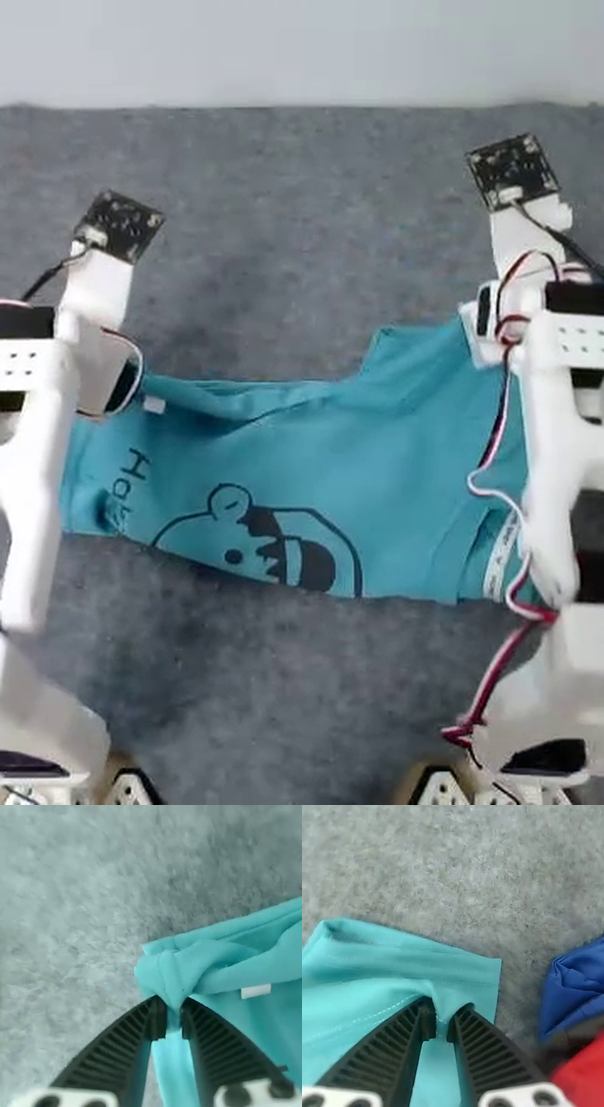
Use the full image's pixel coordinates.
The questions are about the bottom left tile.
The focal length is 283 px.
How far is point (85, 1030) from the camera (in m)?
0.17
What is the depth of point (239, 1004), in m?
0.15
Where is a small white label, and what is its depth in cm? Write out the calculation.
Pixel: (256, 991)
Opposite edges: (240, 994), (271, 989)
Apparent size = √((271 - 240)² + (994 - 989)²) = 31 px
True size ≈ 1.6 cm
Distance from the camera = focal length · true size / apparent size = 283 · 1.6 / 31 = 14.6 cm
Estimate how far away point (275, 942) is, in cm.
14.8
